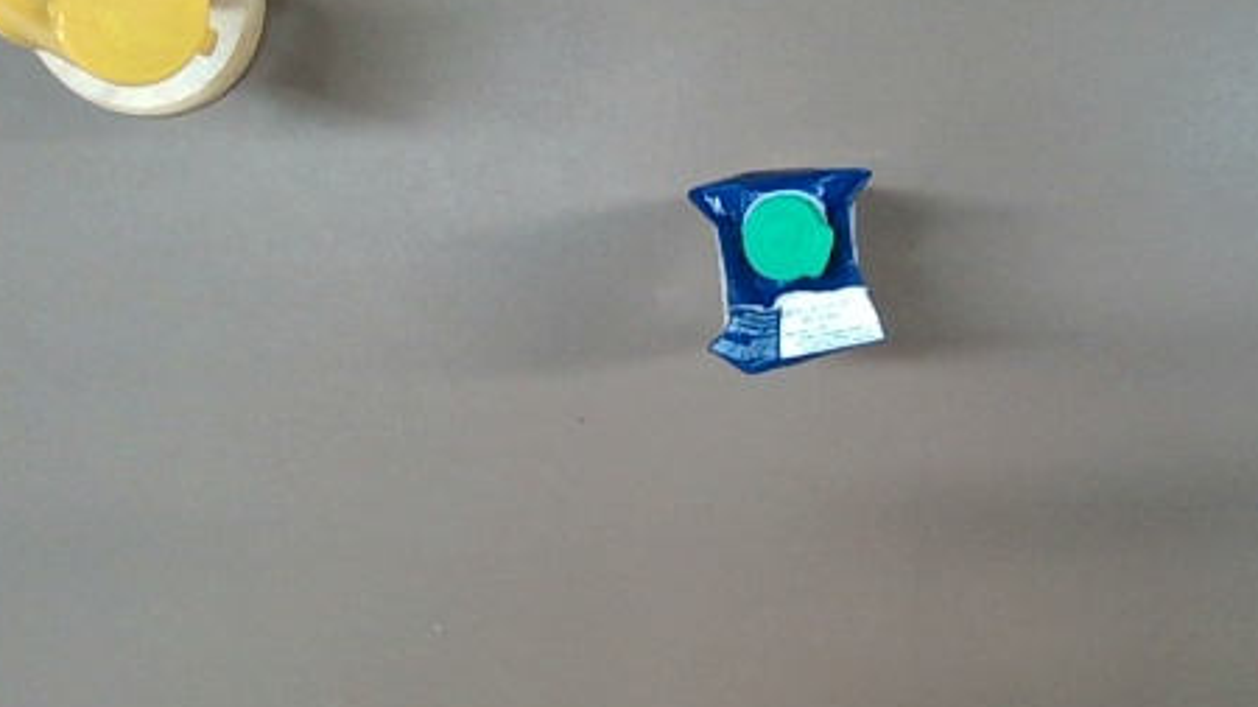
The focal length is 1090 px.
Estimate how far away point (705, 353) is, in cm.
60.8
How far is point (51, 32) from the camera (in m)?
0.428
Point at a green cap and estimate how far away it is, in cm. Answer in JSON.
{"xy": [786, 238], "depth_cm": 39.3}
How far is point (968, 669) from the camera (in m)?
0.642
